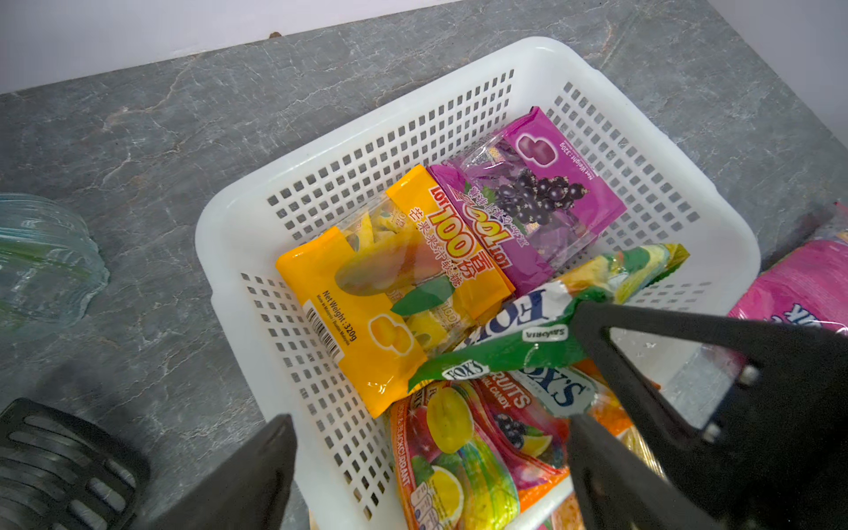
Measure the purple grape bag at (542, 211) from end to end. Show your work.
Physical size ≈ 12.8 cm
Edges: (491, 138), (574, 256)
Size in the image = sqrt((574 - 491)^2 + (256 - 138)^2) = 144 px
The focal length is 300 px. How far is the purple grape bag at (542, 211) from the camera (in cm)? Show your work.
Depth = focal length * physical size / size in the image = 300 * 12.8 / 144 = 26.7 cm
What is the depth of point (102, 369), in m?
0.256
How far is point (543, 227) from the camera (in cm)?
25.9
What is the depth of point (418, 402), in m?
0.224
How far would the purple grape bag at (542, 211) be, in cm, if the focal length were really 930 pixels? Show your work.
Depth = focal length * physical size / size in the image = 930 * 12.8 / 144 = 82.7 cm
